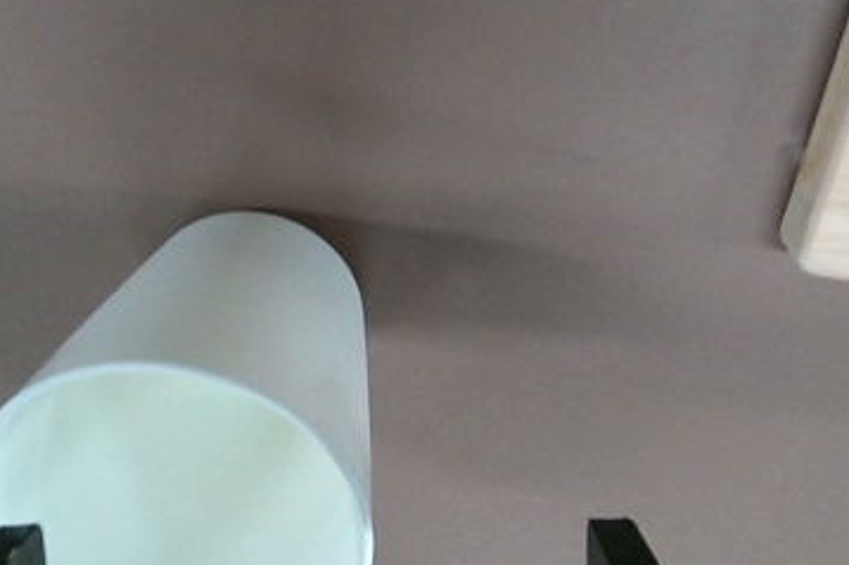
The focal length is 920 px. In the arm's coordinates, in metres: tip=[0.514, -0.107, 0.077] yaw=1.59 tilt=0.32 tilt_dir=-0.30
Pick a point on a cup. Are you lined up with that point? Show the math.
Cup: at (254, 381)
Where the gripper would land: (363, 308)
Gap right in the image ≈ -0.009 m
Gap up in the image ≈ 0.031 m (measured parallel to the ground, though from here the point appears below the landing spot)
Image right, in the arm's axes = (cos(yaw), sin(yaw)) = (cos(1.59), sin(1.59)) = (-0.019, 1.000)
Image up, in the arm's axes = (-sin(yaw), cos(yaw)) = (-1.000, -0.019)
Move = gap right * image right + gap up * image up = -0.009 * (-0.019, 1.000) + 0.031 * (-1.000, -0.019) = (-0.031, -0.010) m
New position = tip + move = (0.514, -0.107) + (-0.031, -0.010) = (0.483, -0.117) m
Distance to move = sqrt((-0.031)^2 + (-0.010)^2) = 0.033 m
Lined up (within 0.02 m)? 0.033 >= 0.02, so no
